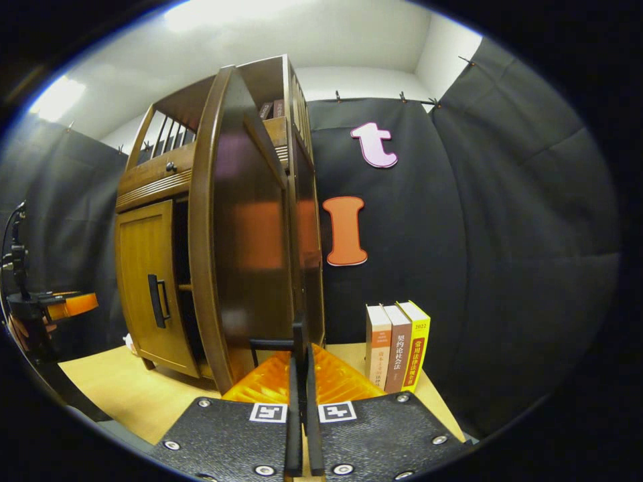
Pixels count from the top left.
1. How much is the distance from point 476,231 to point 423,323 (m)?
Estimated: 0.651 m.
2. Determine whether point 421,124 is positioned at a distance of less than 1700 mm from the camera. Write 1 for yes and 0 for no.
1
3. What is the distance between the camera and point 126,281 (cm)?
That's 41.7 cm.
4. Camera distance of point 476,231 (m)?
Roughly 0.763 m from the viewpoint.
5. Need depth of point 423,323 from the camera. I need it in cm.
Somewhere near 38.0 cm.
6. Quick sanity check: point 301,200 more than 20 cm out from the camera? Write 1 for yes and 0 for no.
1
